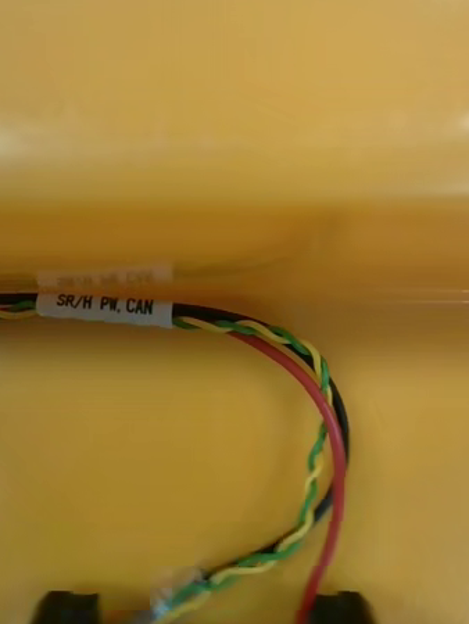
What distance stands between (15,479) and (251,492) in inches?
1.75

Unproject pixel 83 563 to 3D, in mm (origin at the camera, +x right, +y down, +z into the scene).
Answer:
(-28, 48, 99)

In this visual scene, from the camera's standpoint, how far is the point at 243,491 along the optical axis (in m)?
0.100

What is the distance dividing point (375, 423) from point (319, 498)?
0.017 m

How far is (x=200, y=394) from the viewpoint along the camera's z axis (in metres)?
0.100

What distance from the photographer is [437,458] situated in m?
0.101

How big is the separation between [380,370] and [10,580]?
0.080m

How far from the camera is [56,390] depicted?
99 mm

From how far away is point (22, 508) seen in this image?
0.325 feet

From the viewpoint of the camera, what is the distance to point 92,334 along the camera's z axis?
10.0 cm

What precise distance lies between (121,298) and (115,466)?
3.1cm

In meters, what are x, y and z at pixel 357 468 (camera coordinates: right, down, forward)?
(0.023, 0.029, 0.101)

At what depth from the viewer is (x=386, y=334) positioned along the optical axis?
0.333 ft

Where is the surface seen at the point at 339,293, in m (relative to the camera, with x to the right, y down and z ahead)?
(0.019, -0.003, 0.101)

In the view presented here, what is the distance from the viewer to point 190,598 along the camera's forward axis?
100 mm

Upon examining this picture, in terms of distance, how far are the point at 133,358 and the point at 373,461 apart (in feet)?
0.158

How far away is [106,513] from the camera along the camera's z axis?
3.92 inches

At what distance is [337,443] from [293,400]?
0.011 metres
